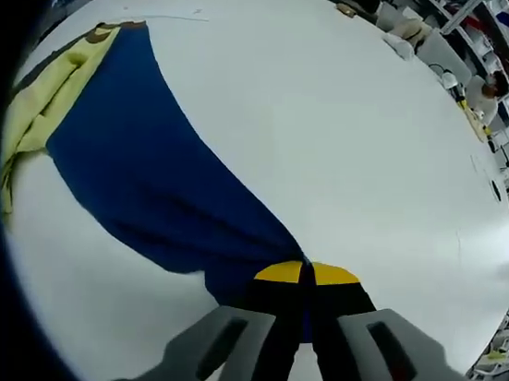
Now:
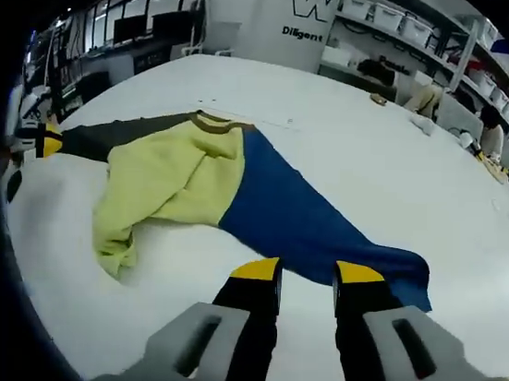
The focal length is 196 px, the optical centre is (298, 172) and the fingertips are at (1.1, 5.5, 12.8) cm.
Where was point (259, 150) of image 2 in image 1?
[128, 52]
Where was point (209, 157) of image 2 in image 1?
[77, 71]
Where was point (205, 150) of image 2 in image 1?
[76, 64]
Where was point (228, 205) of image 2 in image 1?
[59, 123]
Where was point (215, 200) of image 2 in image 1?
[54, 120]
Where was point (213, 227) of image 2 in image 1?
[46, 154]
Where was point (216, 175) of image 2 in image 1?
[68, 91]
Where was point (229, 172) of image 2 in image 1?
[77, 81]
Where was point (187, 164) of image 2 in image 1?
[54, 85]
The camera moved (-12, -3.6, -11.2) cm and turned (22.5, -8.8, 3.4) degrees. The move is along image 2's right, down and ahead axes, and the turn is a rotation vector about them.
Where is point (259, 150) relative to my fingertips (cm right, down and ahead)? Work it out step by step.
Match in image 1: (128, 52)
Lens distortion: too large to triangulate
Depth by eye ≈ 31.3 cm
Right of the camera ≈ -6.4 cm
Down from the camera ≈ -3.6 cm
From the fingertips = (right, down, depth) - fingertips = (-6.4, -3.6, 31.3) - (1.1, 5.5, 12.8) = (-7.5, -9.1, 18.5) cm
Is that point where the fingertips would close? no
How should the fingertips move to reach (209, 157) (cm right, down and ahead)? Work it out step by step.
Match in image 1: (77, 71)
Lens distortion: too large to triangulate
Depth by eye ≈ 27.6 cm
Right of the camera ≈ -13.6 cm
Down from the camera ≈ -2.4 cm
From the fingertips = (right, down, depth) - fingertips = (-13.6, -2.4, 27.6) - (1.1, 5.5, 12.8) = (-14.7, -7.9, 14.8) cm
Is that point where the fingertips would close? no
